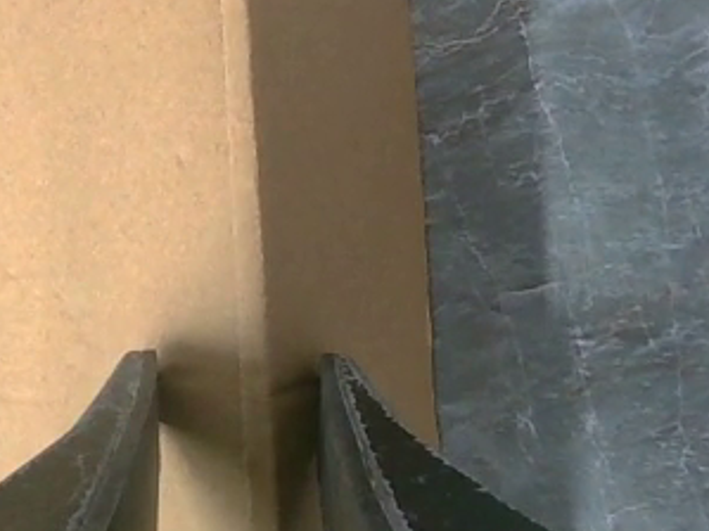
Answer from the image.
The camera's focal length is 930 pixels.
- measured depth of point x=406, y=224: 18.2 cm
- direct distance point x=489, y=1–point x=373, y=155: 4.0 cm
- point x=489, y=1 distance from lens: 18.2 cm
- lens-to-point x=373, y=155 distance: 17.2 cm
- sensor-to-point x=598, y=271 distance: 17.4 cm
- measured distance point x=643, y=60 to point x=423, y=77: 4.2 cm
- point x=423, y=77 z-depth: 18.9 cm
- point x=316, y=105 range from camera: 15.5 cm
